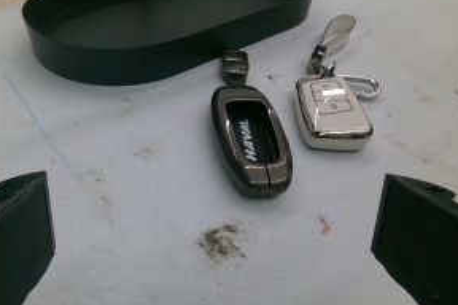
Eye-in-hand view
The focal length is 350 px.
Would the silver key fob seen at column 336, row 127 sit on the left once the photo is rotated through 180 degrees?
yes
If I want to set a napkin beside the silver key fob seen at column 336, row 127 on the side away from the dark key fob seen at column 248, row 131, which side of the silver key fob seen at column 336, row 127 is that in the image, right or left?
right
